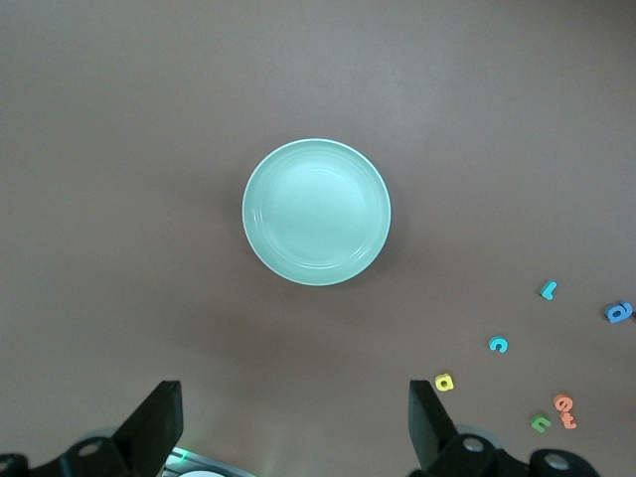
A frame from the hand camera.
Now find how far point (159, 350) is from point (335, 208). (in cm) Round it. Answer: 36 centimeters
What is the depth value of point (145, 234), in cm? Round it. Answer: 56 centimeters
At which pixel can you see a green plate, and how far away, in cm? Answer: (317, 213), 53 centimeters
